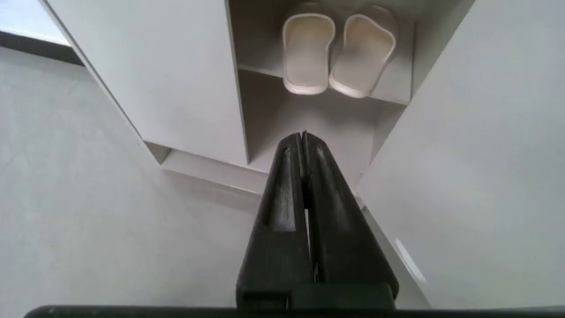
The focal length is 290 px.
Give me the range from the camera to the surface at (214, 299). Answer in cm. 65.6 centimetres.
